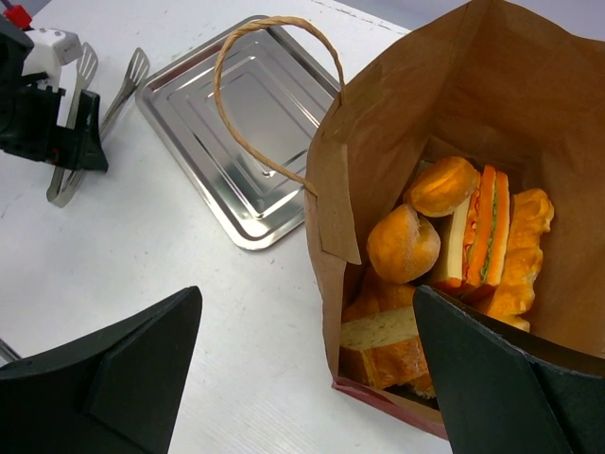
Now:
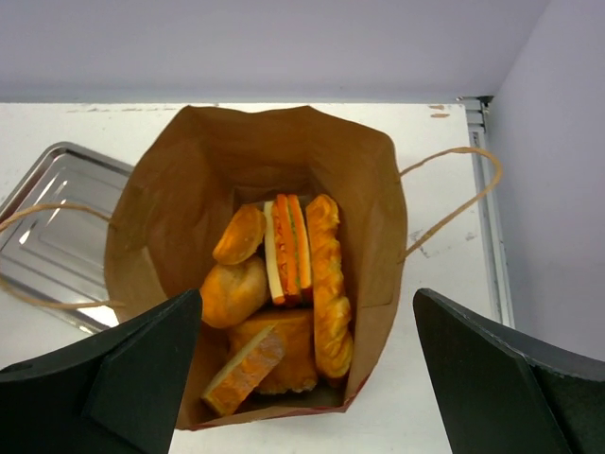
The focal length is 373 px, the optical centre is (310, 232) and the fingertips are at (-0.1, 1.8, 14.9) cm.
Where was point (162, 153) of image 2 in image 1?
[424, 43]
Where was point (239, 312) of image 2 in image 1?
[412, 271]
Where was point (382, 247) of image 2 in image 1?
out of view
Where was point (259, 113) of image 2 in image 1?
[581, 40]
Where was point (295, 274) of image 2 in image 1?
[482, 263]
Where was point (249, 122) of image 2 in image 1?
[549, 49]
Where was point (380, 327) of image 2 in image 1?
out of view
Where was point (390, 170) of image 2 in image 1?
out of view
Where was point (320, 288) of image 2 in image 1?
[506, 294]
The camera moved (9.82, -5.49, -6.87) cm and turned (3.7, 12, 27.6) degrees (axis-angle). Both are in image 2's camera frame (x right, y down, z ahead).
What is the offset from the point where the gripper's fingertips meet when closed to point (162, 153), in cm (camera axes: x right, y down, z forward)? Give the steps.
In image 1: (424, 43)
Lens distortion: small
Corrected for the turn = (424, 43) rotated by (-3.7, -12, -27.6) degrees = (254, 63)
Parallax in x = 254 - 162 = 92 px
Pixels from centre = 254 - 310 = -56 px
Depth = (focal length × move right - pixels from centre × move ahead) / parallax = (373 × 9.82 - (-56) × (-6.87)) / 92 = (3662.86 - 384.72) / 92 = 3278.14 / 92 = 35.6 cm
Right of the camera = (x - centre x) × depth / focal length = (162 - 310) × 35.6 / 373 = -14.1 cm
Down from the camera = (y - centre y) × depth / focal length = (153 - 232) × 35.6 / 373 = -7.5 cm
Offset = (right, down, depth) - fingertips = (-14.1, -7.5, 35.6) - (-0.1, 1.8, 14.9) = (-14.0, -9.3, 20.7) cm
Is that point where the fingertips would close? no
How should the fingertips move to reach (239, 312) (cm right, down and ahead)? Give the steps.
In image 1: (412, 271)
Lens distortion: small
Corrected for the turn = (412, 271) rotated by (-3.7, -12, -27.6) degrees = (346, 261)
Parallax in x = 346 - 239 = 107 px
Pixels from centre = 346 - 310 = 36 px
Depth = (focal length × move right - pixels from centre × move ahead) / parallax = (373 × 9.82 - 36 × (-6.87)) / 107 = (3662.86 - (-247.32)) / 107 = 3910.18 / 107 = 36.5 cm
Right of the camera = (x - centre x) × depth / focal length = (239 - 310) × 36.5 / 373 = -6.9 cm
Down from the camera = (y - centre y) × depth / focal length = (312 - 232) × 36.5 / 373 = 7.8 cm
Offset = (right, down, depth) - fingertips = (-6.9, 7.8, 36.5) - (-0.1, 1.8, 14.9) = (-6.8, 6.0, 21.6) cm
Is that point where the fingertips would close? no
